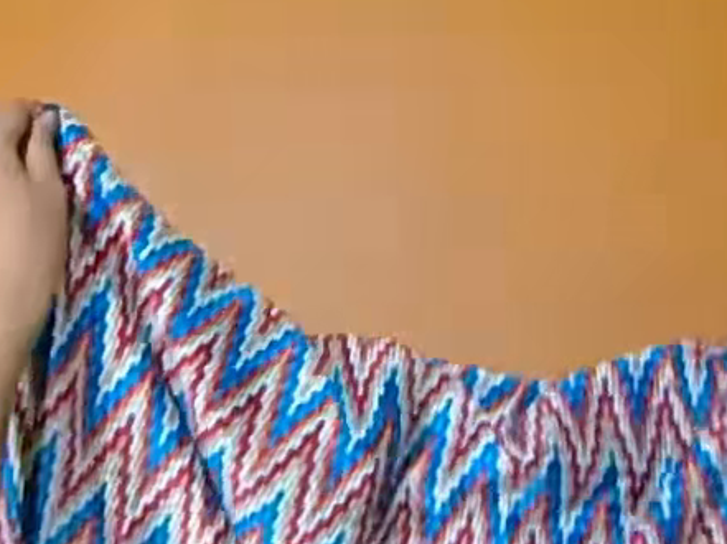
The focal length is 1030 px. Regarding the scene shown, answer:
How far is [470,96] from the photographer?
840mm

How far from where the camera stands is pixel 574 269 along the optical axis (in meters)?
0.84

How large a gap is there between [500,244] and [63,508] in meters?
0.42

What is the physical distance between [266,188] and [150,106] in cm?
11.2

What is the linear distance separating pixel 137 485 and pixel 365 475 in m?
0.12

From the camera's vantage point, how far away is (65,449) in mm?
565

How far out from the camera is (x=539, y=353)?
858 millimetres

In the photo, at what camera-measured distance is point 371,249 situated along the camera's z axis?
2.821ft

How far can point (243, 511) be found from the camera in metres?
0.55

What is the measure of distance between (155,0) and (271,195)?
174mm

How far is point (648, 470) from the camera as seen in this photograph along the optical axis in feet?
1.90

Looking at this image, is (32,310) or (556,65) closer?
(32,310)

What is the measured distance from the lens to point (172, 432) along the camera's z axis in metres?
0.55

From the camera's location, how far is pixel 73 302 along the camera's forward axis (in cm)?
53.8

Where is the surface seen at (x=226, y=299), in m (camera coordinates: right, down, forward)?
(-0.073, 0.014, 0.565)

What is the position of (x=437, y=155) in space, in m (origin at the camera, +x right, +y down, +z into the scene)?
(0.062, -0.097, 0.851)

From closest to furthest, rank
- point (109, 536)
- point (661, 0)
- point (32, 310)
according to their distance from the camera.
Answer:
point (32, 310)
point (109, 536)
point (661, 0)

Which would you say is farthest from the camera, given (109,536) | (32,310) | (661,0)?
(661,0)

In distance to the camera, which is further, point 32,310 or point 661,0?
point 661,0

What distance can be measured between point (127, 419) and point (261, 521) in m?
0.09

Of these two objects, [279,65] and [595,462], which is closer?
[595,462]

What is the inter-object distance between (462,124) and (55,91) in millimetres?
318

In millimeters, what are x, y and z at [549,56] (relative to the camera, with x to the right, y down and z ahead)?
(152, -176, 822)
